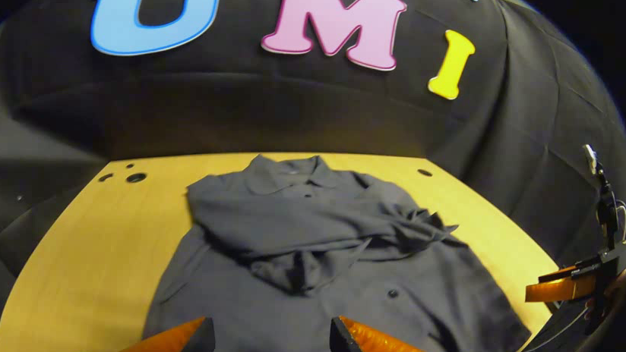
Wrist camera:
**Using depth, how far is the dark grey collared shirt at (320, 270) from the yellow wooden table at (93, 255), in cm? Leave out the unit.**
32.4

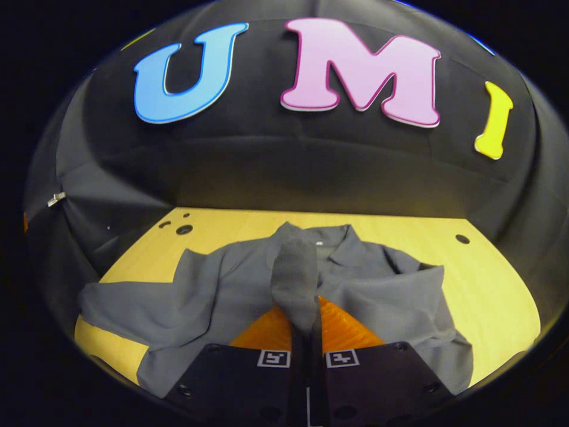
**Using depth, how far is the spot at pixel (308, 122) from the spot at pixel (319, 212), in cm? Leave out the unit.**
28.7

